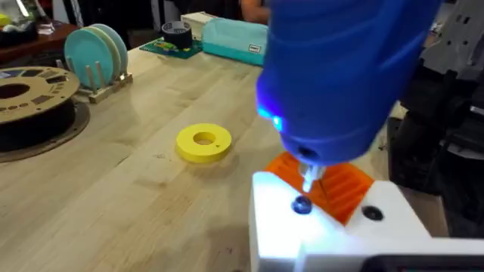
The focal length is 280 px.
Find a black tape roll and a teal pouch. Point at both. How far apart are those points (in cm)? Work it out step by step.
Black tape roll: pixel (177, 29), depth ≈ 81.3 cm
Teal pouch: pixel (234, 38), depth ≈ 77.2 cm
Offset across the image ≈ 17.5 cm
Depth offset = 81.3 - 77.2 = 4.1 cm
Straight-line distance = √(offset across the image² + depth offset²) = √(17.5² + 4.1²) = 18.0 cm
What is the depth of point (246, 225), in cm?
33.8
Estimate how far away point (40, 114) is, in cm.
41.7
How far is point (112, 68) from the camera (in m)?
0.559
